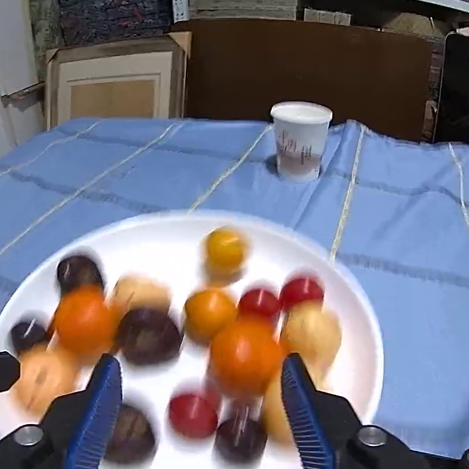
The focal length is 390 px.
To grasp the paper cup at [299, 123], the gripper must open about 60mm.
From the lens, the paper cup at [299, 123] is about 404mm away.
